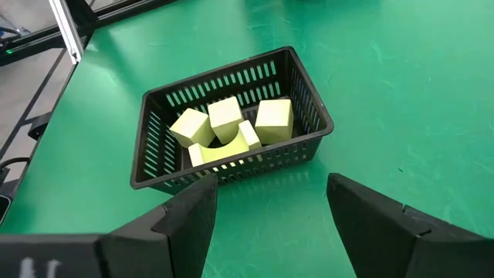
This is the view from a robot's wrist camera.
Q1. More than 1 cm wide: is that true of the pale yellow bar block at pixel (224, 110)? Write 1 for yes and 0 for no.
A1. 1

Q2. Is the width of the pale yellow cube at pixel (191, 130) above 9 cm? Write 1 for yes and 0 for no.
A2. 0

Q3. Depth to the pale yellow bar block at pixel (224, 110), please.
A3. The depth is 23.0 cm.

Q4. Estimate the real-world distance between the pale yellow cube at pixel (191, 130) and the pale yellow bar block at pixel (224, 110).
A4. 3.5 cm or so.

